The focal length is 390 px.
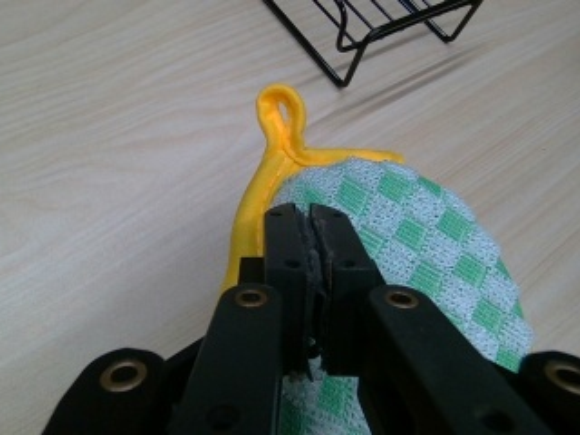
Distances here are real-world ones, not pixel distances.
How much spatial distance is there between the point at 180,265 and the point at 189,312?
0.02m

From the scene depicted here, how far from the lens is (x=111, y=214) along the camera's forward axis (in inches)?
7.51

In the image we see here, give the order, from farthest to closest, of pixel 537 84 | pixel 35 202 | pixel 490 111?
pixel 537 84, pixel 490 111, pixel 35 202

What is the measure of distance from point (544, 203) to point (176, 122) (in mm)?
230

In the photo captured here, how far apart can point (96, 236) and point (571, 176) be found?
0.957ft

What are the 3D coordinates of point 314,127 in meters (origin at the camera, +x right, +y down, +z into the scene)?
(0.014, -0.054, 0.240)

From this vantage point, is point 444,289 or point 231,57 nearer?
point 444,289

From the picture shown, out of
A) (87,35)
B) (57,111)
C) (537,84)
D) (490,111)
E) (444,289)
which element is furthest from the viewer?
(537,84)

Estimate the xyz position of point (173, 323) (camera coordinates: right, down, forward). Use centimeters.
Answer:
(-5.3, 4.8, 17.6)

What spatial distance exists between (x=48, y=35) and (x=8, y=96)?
5.0cm

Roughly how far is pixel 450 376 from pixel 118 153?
19.7 centimetres

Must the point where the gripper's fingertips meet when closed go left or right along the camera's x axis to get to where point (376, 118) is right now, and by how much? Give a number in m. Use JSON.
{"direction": "right", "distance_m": 0.051}

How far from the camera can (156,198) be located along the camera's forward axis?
0.20 metres

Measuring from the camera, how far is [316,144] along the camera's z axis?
0.771 ft

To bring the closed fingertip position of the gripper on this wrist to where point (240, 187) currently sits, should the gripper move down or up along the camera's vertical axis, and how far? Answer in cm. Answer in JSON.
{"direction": "up", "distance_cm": 2.4}

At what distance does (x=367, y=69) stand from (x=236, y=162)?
0.392ft

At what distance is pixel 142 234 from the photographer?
190 millimetres

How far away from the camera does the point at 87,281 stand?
17.5cm

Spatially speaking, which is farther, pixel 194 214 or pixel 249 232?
pixel 194 214

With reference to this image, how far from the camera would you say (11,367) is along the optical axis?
15.4 cm

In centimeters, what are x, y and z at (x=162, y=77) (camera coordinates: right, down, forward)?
(-7.7, -8.4, 23.2)

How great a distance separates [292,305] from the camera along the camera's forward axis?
0.08m

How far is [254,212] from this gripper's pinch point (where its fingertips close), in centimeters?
3.0

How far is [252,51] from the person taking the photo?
0.26m

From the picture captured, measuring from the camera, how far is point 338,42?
259mm

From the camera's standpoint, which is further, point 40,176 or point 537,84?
point 537,84

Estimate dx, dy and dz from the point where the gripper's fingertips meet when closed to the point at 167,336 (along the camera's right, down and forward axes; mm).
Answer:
(-58, 46, 59)
